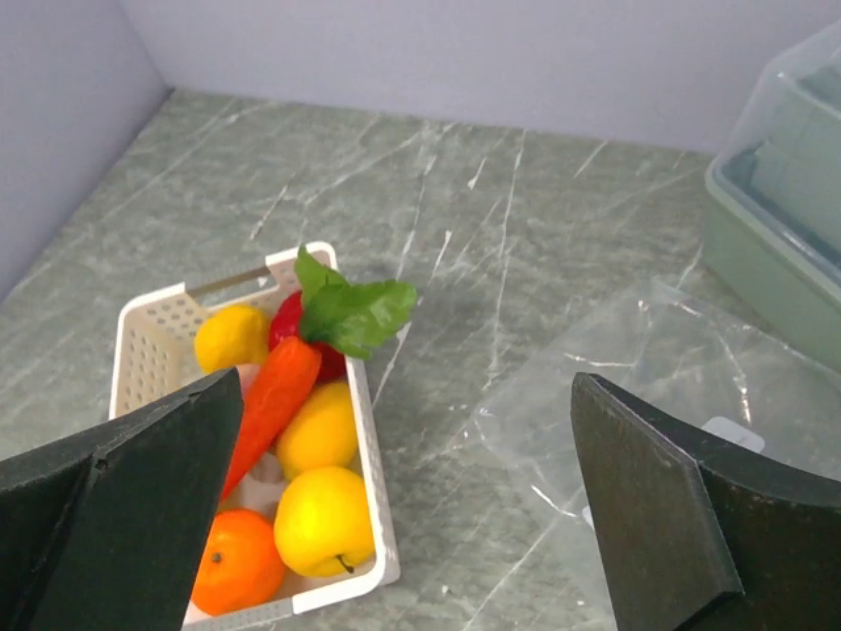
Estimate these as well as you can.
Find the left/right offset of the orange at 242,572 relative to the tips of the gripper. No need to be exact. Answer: Roughly 125 mm to the left for the orange at 242,572.
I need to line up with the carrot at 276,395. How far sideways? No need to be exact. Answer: Best guess: 110 mm to the left.
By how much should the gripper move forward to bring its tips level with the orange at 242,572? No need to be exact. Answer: It's 35 mm.
